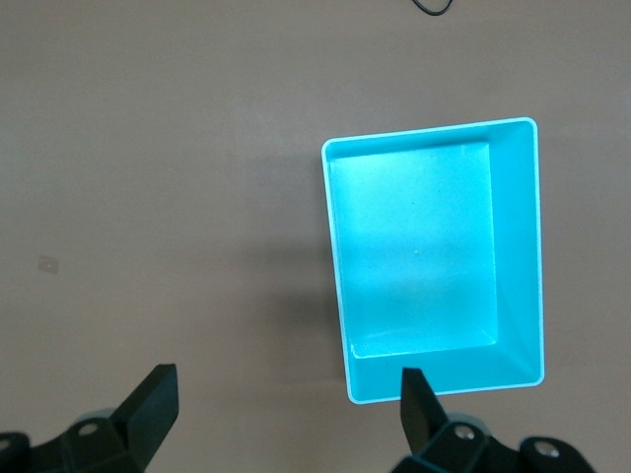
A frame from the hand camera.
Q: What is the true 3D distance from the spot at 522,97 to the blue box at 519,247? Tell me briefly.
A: About 20.8 centimeters.
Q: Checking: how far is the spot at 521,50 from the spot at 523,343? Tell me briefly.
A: About 39.0 centimeters, straight-line.
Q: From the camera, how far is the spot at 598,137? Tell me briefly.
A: It's roughly 52.1 centimeters from the lens.
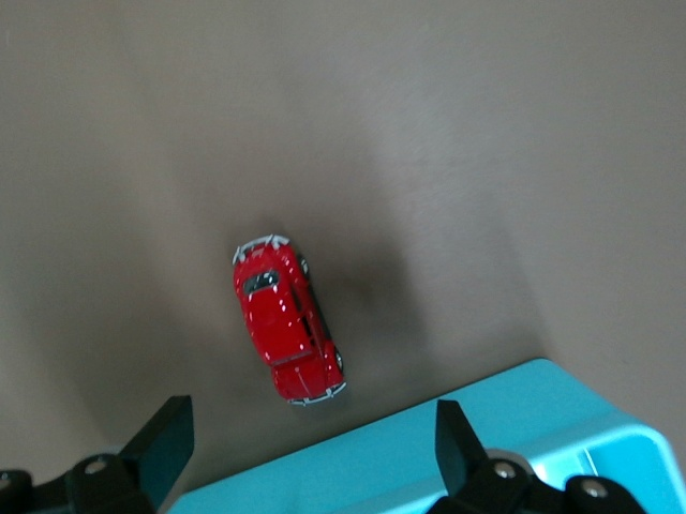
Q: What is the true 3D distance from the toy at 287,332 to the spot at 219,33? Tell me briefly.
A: About 19.2 centimeters.
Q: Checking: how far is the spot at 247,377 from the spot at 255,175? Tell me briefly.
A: About 14.4 centimeters, straight-line.
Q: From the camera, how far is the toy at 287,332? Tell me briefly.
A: It's roughly 25.1 centimeters from the lens.
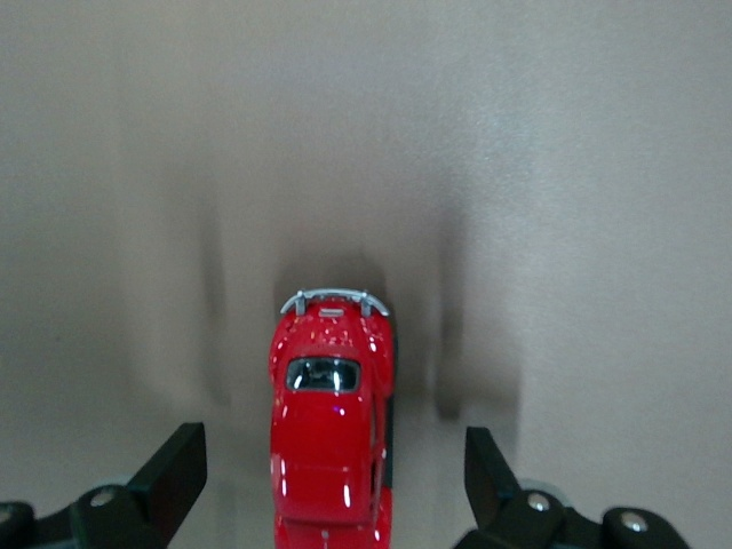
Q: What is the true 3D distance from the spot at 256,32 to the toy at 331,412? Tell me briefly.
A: About 13.6 centimeters.
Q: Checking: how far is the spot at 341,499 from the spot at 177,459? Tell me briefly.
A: About 5.0 centimeters, straight-line.
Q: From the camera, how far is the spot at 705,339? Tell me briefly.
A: It's roughly 16.2 centimeters from the lens.
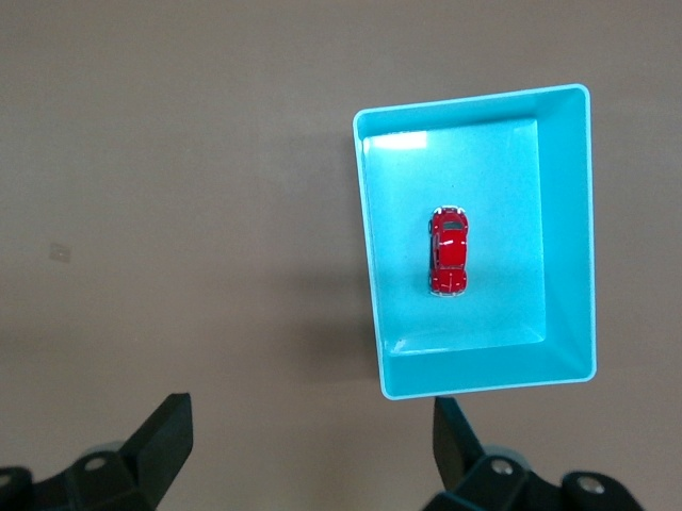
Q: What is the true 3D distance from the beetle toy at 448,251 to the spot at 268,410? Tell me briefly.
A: About 33.4 centimeters.
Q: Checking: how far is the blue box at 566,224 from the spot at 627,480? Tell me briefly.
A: About 39.9 centimeters, straight-line.
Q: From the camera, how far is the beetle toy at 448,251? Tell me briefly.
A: It's roughly 50.7 centimeters from the lens.
